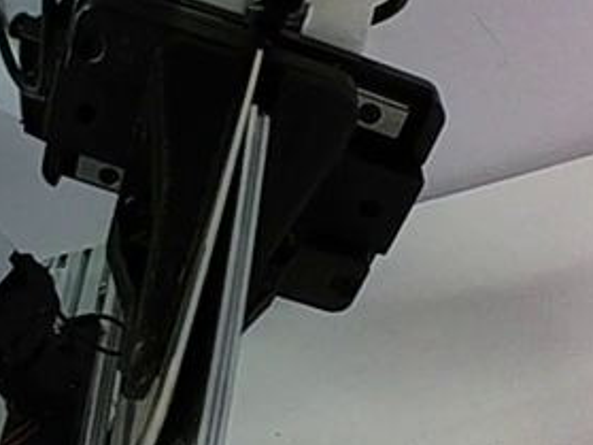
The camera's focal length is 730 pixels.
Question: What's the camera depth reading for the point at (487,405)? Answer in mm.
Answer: Close to 503 millimeters.

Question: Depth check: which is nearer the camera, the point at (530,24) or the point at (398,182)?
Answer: I'd say the point at (398,182).

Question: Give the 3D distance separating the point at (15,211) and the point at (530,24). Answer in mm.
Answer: The distance is about 543 millimeters.

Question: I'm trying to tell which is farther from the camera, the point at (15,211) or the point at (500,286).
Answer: It would be the point at (15,211).

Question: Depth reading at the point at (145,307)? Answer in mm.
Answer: The point at (145,307) sits about 129 millimeters away.

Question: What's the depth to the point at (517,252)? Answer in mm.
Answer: Maybe 618 millimeters.

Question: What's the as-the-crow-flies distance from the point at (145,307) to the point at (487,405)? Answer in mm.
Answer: Estimated: 425 millimeters.

